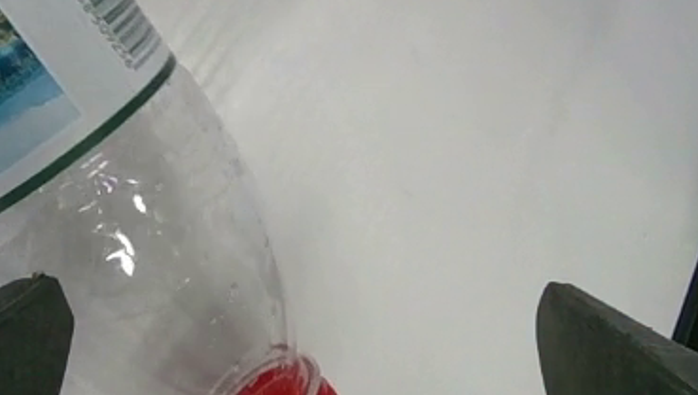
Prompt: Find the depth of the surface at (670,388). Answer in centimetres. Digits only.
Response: 9.3

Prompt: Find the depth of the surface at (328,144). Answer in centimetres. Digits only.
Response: 26.4

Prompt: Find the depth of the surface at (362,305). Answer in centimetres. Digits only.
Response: 27.0

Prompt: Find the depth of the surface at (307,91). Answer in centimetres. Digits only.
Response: 25.9

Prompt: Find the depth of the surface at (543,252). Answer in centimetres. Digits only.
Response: 33.9

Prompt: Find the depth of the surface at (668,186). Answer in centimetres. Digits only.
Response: 41.4

